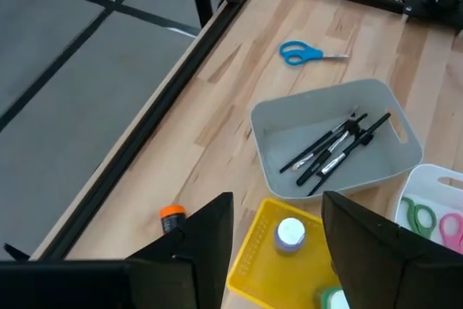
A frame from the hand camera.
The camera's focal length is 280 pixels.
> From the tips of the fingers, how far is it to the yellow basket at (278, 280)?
It measures 11.1 inches.
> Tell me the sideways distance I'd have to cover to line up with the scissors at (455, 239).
I'd say 9.7 inches right.
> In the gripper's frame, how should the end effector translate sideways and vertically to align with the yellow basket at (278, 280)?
It's 0.7 inches right and 8.4 inches down.
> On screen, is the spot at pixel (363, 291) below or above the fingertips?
The spot at pixel (363, 291) appears below the fingertips in the picture.
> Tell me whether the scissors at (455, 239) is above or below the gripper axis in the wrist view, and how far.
6.5 inches down relative to the gripper axis.
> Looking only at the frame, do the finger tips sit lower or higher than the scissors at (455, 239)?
In the frame, the finger tips appear higher than the scissors at (455, 239).
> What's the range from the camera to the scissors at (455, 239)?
Maybe 14.0 inches.
